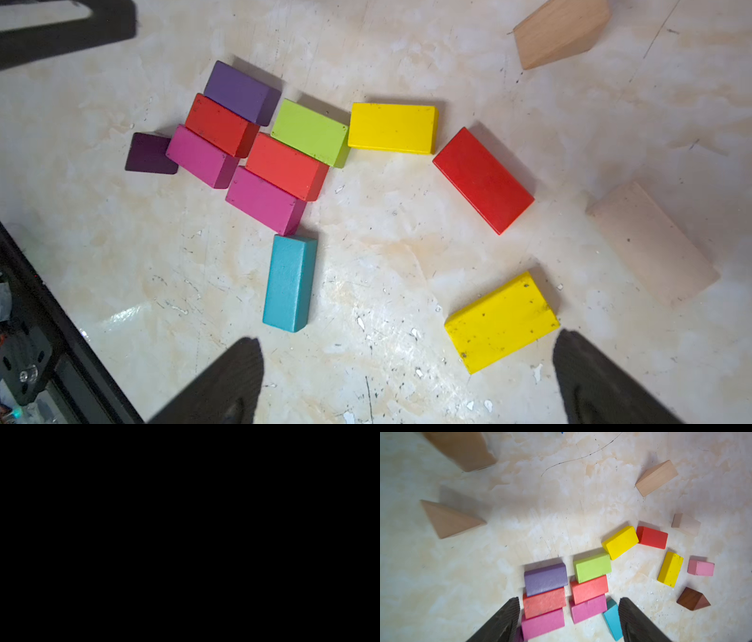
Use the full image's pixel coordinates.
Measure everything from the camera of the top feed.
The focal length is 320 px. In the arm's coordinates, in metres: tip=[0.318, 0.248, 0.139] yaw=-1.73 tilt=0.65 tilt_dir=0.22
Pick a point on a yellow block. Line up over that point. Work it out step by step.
Yellow block: pixel (502, 323)
Going straight down, the gripper lands at: (459, 276)
Gap right in the image ~ 0.027 m
Gap up in the image ~ -0.021 m
Image right, in the arm's axes = (cos(yaw), sin(yaw)) = (cos(-1.73), sin(-1.73)) = (-0.159, -0.987)
Image up, in the arm's axes = (-sin(yaw), cos(yaw)) = (0.987, -0.159)
Move = gap right * image right + gap up * image up = 0.027 * (-0.159, -0.987) + (-0.021) * (0.987, -0.159) = (-0.025, -0.023) m
Goal = tip + move = (0.318, 0.248) + (-0.025, -0.023) = (0.293, 0.225) m
Length of the move = sqrt((-0.025)**2 + (-0.023)**2) = 0.034 m
Lined up to begin with (within 0.02 m)? 0.034 >= 0.02, so no
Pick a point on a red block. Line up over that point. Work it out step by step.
Red block: pixel (483, 180)
Going straight down, the gripper lands at: (459, 276)
Gap right in the image ~ 0.018 m
Gap up in the image ~ 0.059 m
Image right, in the arm's axes = (cos(yaw), sin(yaw)) = (cos(-1.73), sin(-1.73)) = (-0.159, -0.987)
Image up, in the arm's axes = (-sin(yaw), cos(yaw)) = (0.987, -0.159)
Move = gap right * image right + gap up * image up = 0.018 * (-0.159, -0.987) + 0.059 * (0.987, -0.159) = (0.055, -0.027) m
Goal = tip + move = (0.318, 0.248) + (0.055, -0.027) = (0.373, 0.221) m
Length of the move = sqrt(0.055**2 + (-0.027)**2) = 0.061 m
Lined up to begin with (within 0.02 m)? 0.061 >= 0.02, so no
